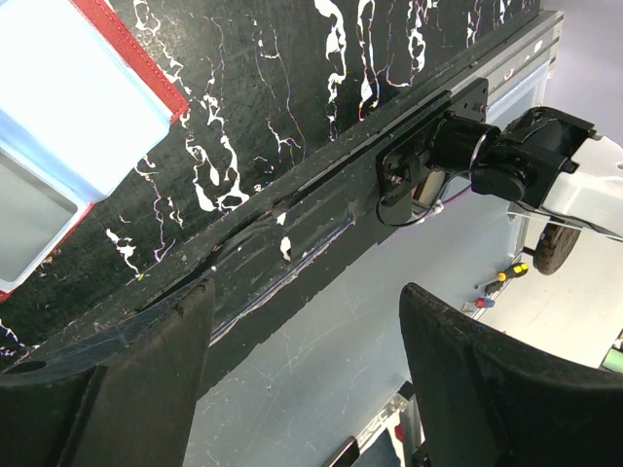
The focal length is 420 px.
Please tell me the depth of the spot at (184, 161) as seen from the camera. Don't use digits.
eleven inches

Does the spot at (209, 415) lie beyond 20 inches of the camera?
no

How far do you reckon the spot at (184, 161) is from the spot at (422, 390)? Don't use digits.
nine inches

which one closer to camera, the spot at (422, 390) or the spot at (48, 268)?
the spot at (422, 390)

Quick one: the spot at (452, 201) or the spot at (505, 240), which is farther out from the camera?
the spot at (505, 240)

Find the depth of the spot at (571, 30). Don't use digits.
twenty-three inches

